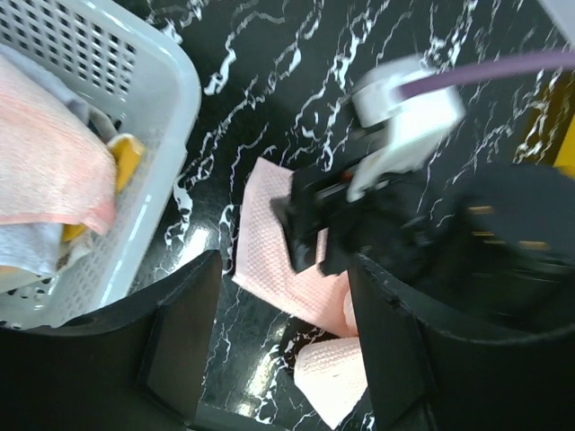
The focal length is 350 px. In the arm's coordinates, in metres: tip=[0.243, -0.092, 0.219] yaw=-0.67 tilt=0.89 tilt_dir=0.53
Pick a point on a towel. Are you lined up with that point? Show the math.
Towel: pixel (270, 242)
Spot straight below the gripper: (197, 226)
Offset right in the image ≈ 0.074 m
Offset up in the image ≈ -0.018 m
Image right, in the arm's axes = (cos(yaw), sin(yaw)) = (cos(-0.67), sin(-0.67)) = (0.784, -0.621)
Image up, in the arm's axes = (-sin(yaw), cos(yaw)) = (0.621, 0.784)
Move = offset right × image right + offset up × image up = 0.074 × (0.784, -0.621) + (-0.018) × (0.621, 0.784) = (0.047, -0.060) m
Goal = tip + move = (0.243, -0.092) + (0.047, -0.060) = (0.290, -0.152) m
Length of the move = √(0.047² + (-0.060)²) = 0.076 m
Lined up (within 0.02 m)? 0.076 ≥ 0.02, so no
